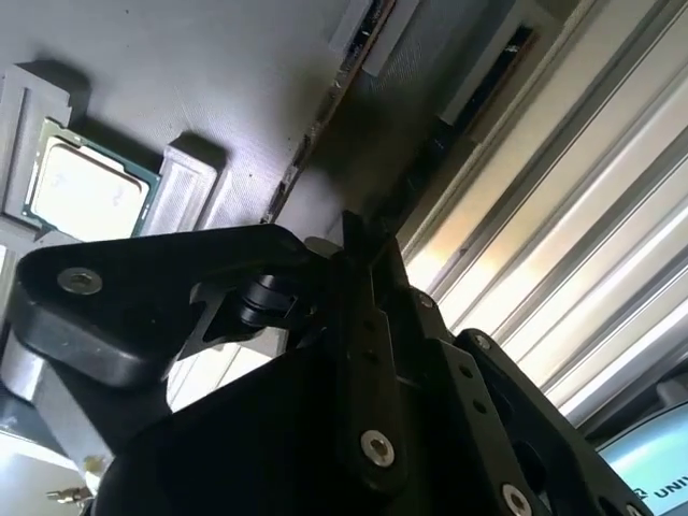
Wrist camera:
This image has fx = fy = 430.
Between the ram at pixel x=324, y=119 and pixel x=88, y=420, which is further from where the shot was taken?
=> ram at pixel x=324, y=119
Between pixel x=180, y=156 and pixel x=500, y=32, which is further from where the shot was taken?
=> pixel x=180, y=156
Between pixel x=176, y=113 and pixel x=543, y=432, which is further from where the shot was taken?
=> pixel x=176, y=113
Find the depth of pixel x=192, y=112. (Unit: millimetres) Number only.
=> 136
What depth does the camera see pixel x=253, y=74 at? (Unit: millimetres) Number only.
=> 131
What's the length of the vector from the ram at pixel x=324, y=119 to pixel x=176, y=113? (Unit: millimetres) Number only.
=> 48
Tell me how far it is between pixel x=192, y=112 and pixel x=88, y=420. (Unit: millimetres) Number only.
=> 104
